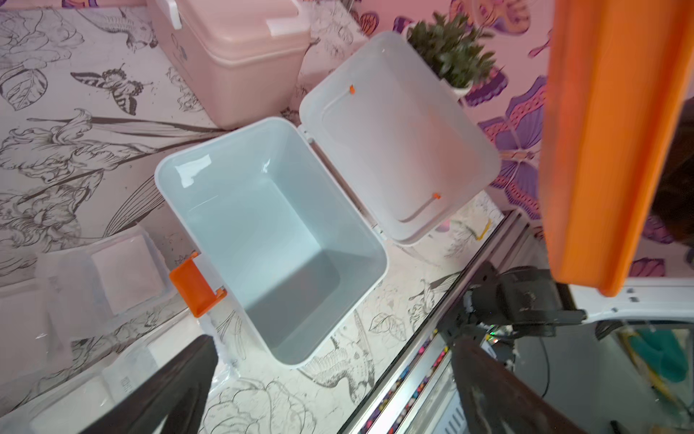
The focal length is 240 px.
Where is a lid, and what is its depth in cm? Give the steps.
Pixel: (413, 157)
Edge pixels: (342, 64), (455, 211)
Apparent size = √((455 - 342)² + (211 - 64)²) = 185 px
True size ≈ 23.1 cm
Distance = focal length × true size / apparent size = 240 × 23.1 / 185 = 30.0 cm
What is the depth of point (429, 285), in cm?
44.4
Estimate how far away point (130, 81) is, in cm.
37.3
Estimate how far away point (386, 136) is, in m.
0.319
